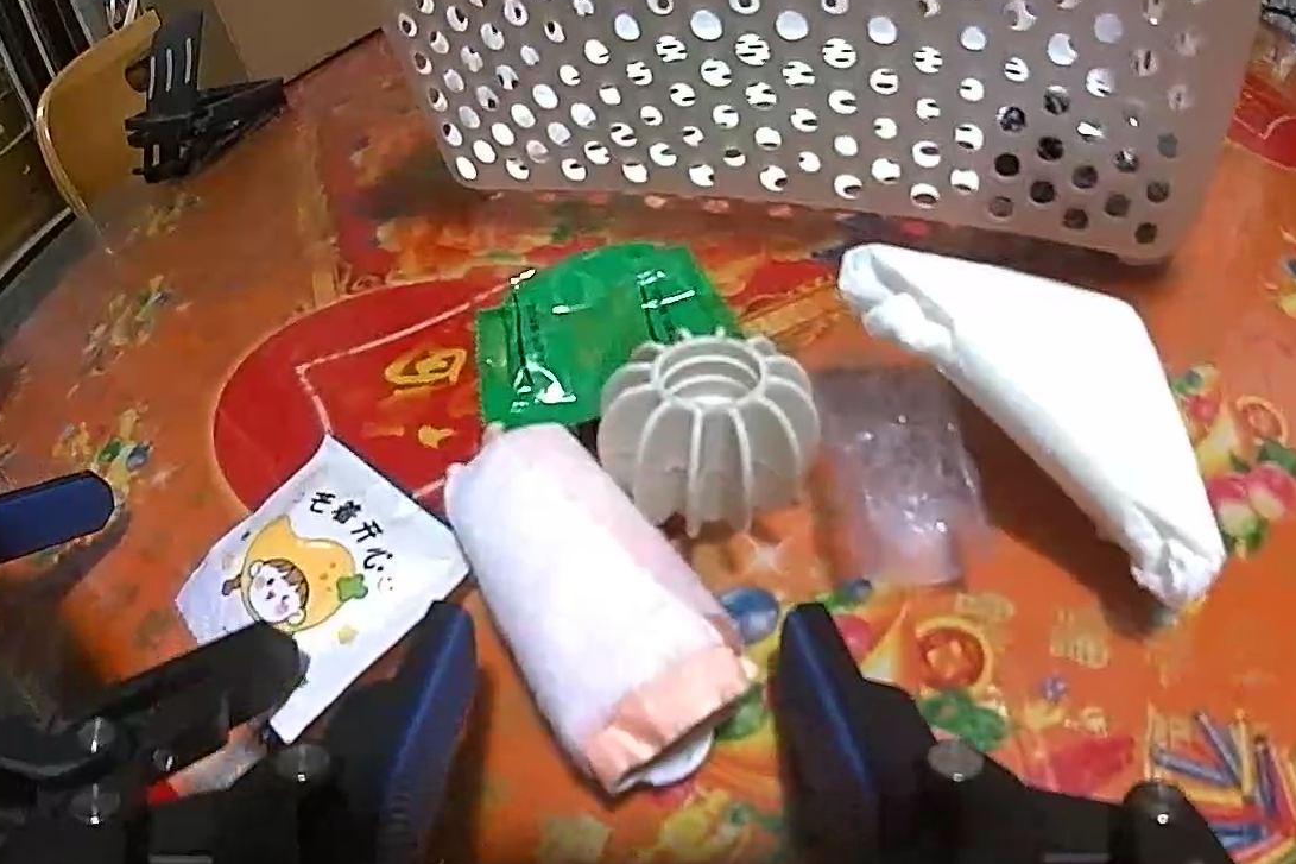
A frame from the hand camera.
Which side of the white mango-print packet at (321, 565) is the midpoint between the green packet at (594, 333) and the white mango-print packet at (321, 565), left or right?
right

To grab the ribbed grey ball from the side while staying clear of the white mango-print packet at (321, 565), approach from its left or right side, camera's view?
right

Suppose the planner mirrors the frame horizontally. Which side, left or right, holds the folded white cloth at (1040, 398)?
left

